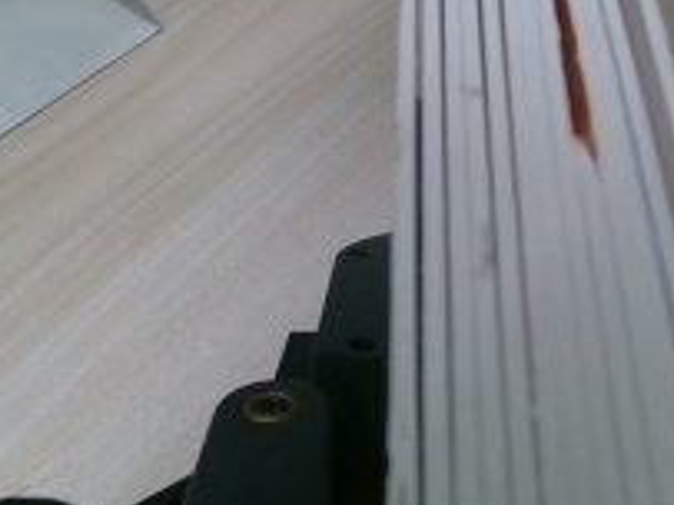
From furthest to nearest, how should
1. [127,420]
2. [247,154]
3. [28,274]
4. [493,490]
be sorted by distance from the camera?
[247,154], [28,274], [127,420], [493,490]

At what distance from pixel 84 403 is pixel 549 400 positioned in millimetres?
137

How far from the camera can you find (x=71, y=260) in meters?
0.197

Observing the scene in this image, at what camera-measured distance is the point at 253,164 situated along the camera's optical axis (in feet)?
0.704

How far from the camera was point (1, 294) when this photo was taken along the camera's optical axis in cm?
19.2

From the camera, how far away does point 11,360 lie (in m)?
0.181

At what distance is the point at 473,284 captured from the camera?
2.79 inches

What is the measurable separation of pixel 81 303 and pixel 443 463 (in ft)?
0.483

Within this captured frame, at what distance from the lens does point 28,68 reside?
0.239 metres

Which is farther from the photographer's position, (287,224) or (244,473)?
(287,224)

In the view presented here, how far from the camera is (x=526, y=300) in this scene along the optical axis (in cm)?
6.9

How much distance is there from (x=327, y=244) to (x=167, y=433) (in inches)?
2.49

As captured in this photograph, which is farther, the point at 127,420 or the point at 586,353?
the point at 127,420

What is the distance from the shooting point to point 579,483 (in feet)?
0.192

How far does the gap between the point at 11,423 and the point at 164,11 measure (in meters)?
0.148

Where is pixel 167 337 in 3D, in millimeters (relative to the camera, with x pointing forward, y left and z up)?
(183, 41, -21)

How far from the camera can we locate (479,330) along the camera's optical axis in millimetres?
68

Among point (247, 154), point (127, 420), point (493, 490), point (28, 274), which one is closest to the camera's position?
point (493, 490)

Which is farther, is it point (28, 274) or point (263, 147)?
point (263, 147)

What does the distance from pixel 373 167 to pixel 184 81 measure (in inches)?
2.75

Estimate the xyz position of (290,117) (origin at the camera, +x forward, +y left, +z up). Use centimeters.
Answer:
(22.5, 1.4, 4.1)

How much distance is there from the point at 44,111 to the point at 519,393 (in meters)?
0.203

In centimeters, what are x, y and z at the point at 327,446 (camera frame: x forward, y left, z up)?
(7.6, 0.1, -2.0)
